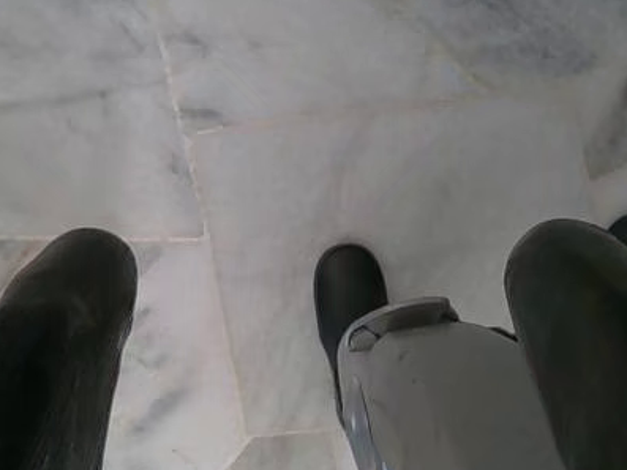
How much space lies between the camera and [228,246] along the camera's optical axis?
0.624m

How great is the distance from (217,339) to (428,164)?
271 mm

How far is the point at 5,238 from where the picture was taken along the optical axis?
0.626 meters

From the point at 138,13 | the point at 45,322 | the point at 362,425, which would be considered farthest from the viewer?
the point at 138,13

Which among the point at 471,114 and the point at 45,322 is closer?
the point at 45,322

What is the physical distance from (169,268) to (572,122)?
41.7cm

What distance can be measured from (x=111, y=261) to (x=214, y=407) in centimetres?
57.1

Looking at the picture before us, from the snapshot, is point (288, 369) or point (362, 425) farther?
point (288, 369)

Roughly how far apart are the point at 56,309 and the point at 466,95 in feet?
1.932

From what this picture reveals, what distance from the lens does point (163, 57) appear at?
2.000 feet

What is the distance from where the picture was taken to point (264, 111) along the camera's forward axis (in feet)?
2.017

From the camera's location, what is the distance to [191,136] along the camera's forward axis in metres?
0.616

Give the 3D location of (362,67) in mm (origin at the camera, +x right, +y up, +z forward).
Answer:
(47, 162, 613)

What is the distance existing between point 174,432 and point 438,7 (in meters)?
0.494

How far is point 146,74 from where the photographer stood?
24.04 inches

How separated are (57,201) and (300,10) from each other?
1.000 ft

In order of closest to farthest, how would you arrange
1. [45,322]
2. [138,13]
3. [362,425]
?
[45,322]
[362,425]
[138,13]

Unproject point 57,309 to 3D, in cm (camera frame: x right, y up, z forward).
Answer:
(-3.2, -0.9, 7.6)

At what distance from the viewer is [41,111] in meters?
0.612

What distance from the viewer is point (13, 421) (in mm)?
63

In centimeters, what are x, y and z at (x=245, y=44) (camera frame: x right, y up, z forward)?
(-6.6, 18.4, 60.9)

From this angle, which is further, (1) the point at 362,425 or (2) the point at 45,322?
(1) the point at 362,425

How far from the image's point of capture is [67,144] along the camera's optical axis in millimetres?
615
